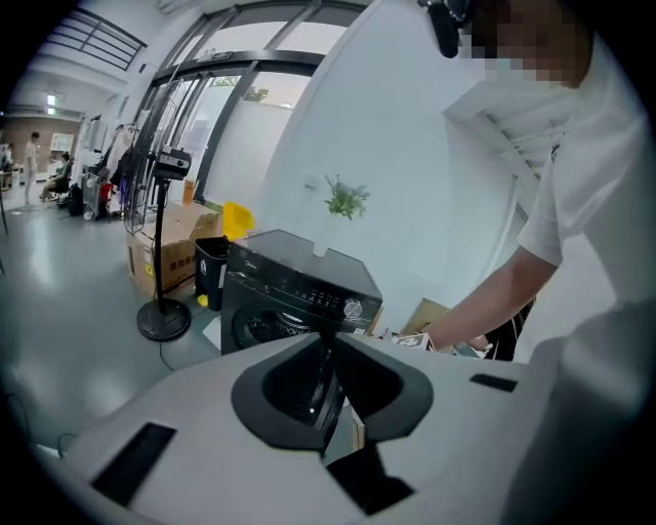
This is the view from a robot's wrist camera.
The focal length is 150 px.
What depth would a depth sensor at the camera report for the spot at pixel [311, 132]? 102.0 cm
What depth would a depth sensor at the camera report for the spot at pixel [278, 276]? 50.2 cm
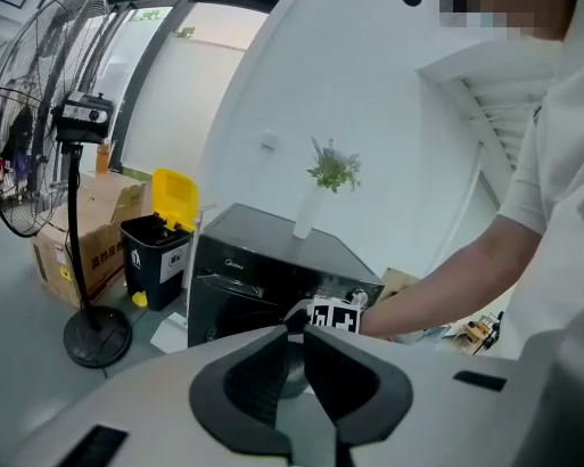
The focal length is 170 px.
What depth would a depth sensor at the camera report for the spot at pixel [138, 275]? 82.7 cm
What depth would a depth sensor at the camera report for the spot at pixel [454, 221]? 140.2 cm
